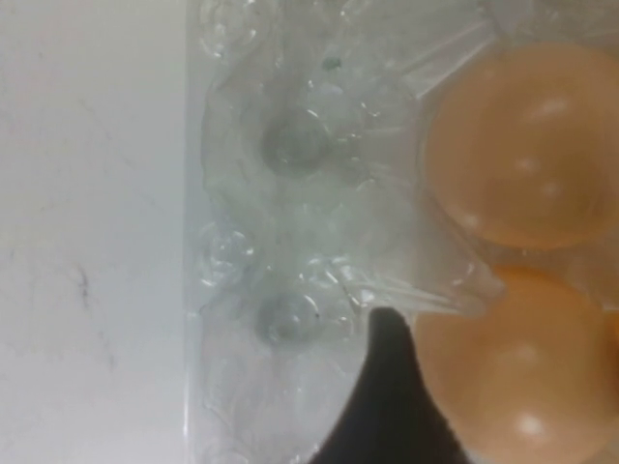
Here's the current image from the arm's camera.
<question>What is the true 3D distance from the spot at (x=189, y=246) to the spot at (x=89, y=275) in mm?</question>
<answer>29 mm</answer>
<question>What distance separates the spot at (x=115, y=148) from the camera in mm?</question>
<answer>162 mm</answer>
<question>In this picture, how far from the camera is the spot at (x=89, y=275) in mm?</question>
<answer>165 mm</answer>
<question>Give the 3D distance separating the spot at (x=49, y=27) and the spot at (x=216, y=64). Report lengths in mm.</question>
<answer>45 mm</answer>
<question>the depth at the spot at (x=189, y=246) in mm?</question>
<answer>163 mm</answer>
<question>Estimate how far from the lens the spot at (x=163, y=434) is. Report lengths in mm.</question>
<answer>171 mm</answer>
